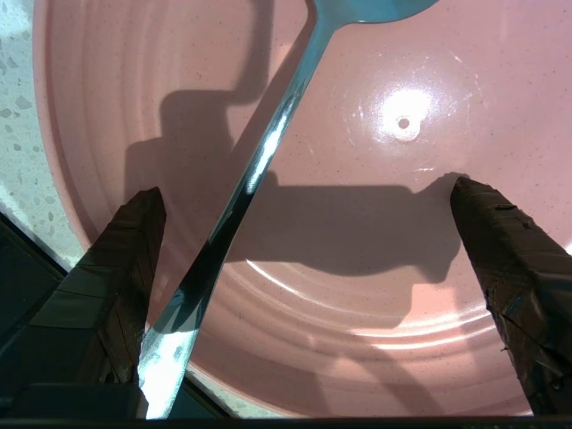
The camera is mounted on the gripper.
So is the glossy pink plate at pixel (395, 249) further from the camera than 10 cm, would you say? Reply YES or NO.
YES
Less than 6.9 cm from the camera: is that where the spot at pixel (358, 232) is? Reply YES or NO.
NO
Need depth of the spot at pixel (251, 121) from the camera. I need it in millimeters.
120
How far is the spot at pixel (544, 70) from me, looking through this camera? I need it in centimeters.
11.6
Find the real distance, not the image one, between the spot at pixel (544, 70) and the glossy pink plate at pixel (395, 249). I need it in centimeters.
6.9
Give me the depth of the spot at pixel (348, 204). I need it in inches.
5.0
